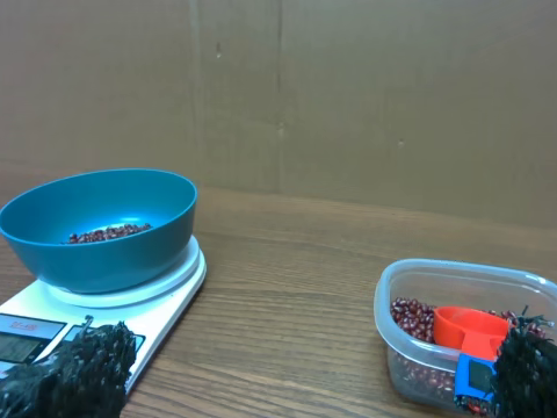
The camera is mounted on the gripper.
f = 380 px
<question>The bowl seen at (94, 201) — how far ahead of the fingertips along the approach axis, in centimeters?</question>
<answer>~30.8 cm</answer>
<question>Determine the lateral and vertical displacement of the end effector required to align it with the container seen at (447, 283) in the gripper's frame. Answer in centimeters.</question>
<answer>right: 11.5 cm, then down: 13.4 cm</answer>
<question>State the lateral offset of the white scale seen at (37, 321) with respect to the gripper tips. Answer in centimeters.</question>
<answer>left: 24.4 cm</answer>
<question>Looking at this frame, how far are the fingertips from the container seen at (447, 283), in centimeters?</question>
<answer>~27.6 cm</answer>
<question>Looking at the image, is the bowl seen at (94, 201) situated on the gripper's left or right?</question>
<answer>left</answer>
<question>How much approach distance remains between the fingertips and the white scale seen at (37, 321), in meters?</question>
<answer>~0.178 m</answer>
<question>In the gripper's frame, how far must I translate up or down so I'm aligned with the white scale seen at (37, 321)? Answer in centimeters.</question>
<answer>down: 15.1 cm</answer>
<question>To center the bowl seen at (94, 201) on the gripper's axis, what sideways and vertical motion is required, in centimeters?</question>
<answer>left: 25.2 cm, then down: 9.6 cm</answer>
